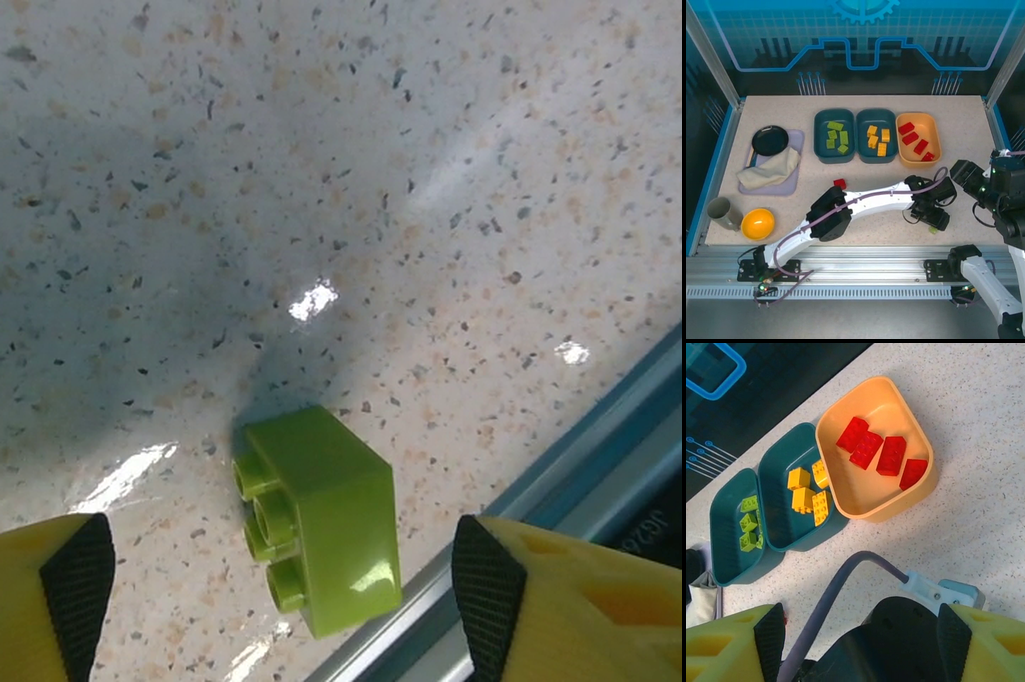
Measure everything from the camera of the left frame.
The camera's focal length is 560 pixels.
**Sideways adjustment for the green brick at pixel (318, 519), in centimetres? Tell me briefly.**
About 0.6 cm right, I think.

